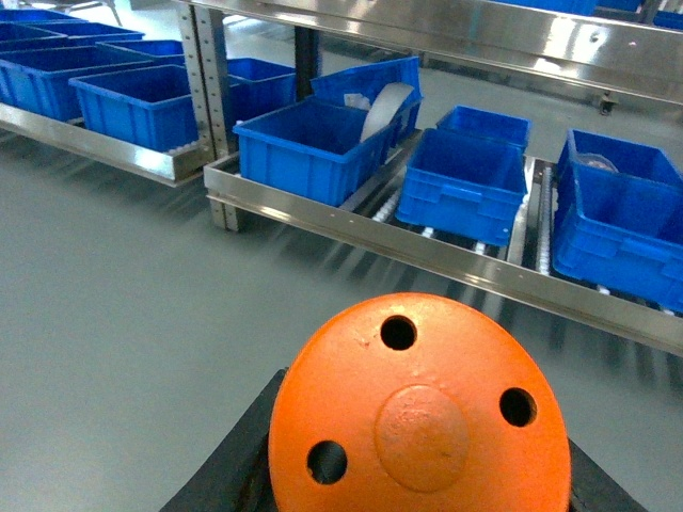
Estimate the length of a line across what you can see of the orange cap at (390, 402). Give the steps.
Physical size ≈ 4.5 cm
Endpoints: (276, 402), (556, 402)
Size in the image = 556 − 276 = 280 px
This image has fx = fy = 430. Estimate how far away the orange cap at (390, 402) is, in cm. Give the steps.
Depth = focal length × physical size ÷ size in the image = 430 × 4.5 ÷ 280 = 6.9 cm
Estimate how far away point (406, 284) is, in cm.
153.9
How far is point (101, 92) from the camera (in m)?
1.360
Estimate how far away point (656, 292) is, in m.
1.041
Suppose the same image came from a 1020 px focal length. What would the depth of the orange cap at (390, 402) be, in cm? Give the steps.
Depth = focal length × physical size ÷ size in the image = 1020 × 4.5 ÷ 280 = 16.4 cm
